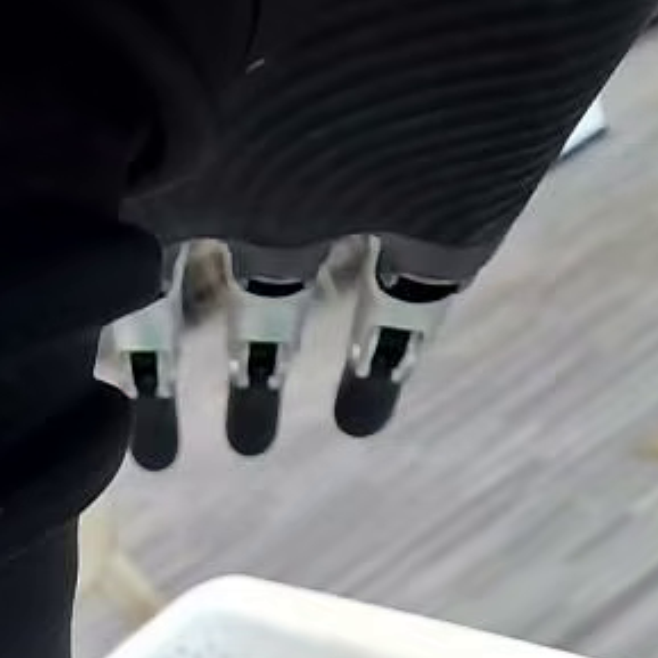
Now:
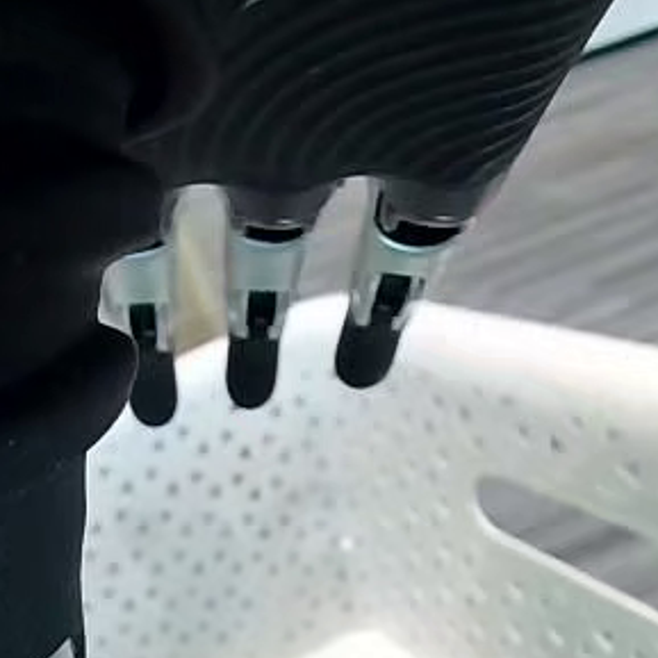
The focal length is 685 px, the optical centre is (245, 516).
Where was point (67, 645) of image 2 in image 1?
on the gripper
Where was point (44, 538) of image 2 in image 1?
on the gripper
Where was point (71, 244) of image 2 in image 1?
on the gripper
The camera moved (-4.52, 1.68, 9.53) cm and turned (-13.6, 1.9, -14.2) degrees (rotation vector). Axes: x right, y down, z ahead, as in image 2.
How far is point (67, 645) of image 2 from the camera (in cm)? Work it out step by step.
Same point in image 1: it moves with the camera, so can't triangulate
Estimated depth ≈ 8.7 cm
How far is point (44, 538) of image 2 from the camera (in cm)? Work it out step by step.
Same point in image 1: it moves with the camera, so can't triangulate
Estimated depth ≈ 7.5 cm
